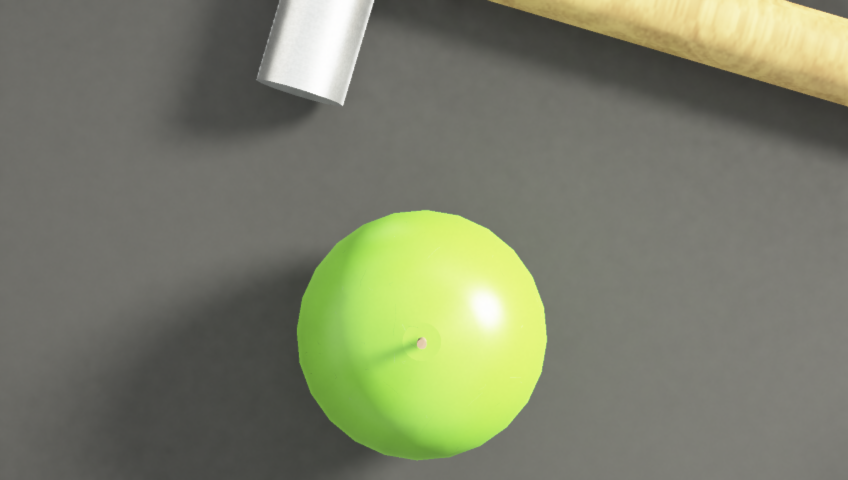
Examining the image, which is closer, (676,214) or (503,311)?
(503,311)

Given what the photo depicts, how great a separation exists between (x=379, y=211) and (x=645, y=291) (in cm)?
8.6

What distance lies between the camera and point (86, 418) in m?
0.43

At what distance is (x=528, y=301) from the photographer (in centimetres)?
38.6

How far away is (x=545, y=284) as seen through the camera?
0.43 meters

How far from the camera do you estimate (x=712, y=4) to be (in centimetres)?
41.0

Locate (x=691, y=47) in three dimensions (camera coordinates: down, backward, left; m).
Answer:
(-0.057, -0.415, -0.079)

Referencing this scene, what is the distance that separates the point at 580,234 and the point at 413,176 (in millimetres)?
54

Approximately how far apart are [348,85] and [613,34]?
8.0cm

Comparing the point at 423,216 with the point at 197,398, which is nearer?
the point at 423,216

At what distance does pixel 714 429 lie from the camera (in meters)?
0.43

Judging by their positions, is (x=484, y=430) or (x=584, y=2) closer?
(x=484, y=430)

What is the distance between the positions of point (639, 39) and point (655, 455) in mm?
127

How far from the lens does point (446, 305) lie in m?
0.37

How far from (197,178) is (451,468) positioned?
0.389 feet

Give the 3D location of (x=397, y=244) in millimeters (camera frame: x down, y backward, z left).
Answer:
(1, -379, 7)

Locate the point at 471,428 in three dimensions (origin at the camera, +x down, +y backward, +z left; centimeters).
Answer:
(5.1, -38.0, -1.3)

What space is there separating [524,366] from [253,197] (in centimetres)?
10.7

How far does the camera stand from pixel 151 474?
0.43 metres

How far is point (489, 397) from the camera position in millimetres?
377

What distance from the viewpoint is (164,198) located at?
1.426ft
